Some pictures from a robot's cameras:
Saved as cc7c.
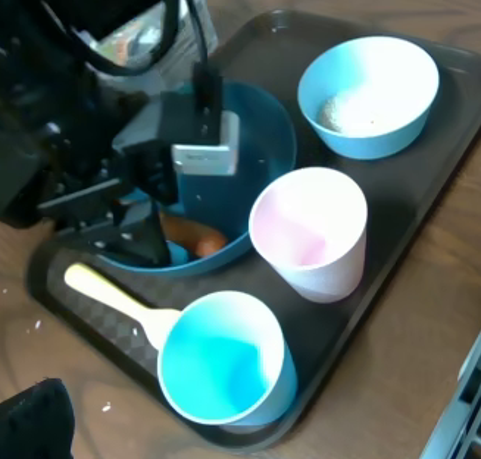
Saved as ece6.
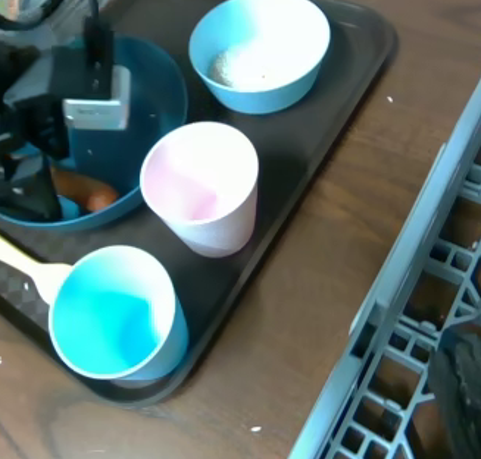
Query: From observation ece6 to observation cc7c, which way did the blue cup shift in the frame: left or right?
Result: right
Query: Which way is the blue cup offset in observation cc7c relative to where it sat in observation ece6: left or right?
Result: right
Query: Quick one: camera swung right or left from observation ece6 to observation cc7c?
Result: left
